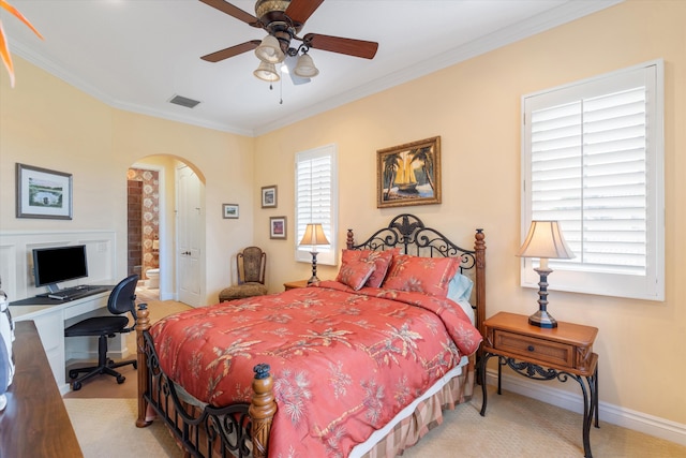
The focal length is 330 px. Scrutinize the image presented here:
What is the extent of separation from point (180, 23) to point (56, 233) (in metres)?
2.38

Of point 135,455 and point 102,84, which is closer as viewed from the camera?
point 135,455

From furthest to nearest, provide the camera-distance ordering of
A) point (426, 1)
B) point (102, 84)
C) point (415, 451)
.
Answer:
point (102, 84) → point (426, 1) → point (415, 451)

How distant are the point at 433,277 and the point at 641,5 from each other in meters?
2.36

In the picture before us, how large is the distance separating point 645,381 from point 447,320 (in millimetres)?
1381

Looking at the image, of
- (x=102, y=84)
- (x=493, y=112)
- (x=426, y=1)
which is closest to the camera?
(x=426, y=1)

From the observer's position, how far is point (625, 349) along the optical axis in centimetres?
233

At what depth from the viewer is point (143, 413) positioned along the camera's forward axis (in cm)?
238

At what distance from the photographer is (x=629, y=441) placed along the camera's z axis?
2180mm

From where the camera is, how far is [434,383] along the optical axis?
85.1 inches

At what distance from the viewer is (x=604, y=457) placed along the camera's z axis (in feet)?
6.68

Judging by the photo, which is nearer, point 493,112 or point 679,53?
point 679,53

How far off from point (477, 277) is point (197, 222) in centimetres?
445

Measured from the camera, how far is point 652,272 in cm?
219

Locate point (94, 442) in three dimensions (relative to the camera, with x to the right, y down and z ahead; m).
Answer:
(-1.66, 1.43, 2.23)

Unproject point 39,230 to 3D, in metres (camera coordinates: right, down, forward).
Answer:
(-2.89, 0.01, 3.17)

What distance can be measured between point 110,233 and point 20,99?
162 centimetres

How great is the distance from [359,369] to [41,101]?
12.6 ft

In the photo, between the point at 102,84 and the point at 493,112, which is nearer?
the point at 493,112

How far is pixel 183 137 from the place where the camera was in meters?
4.86

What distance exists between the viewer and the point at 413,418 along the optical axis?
6.73 ft

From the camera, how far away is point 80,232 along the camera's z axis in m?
3.62

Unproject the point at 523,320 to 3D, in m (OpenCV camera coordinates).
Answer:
(1.37, 0.69, 2.53)
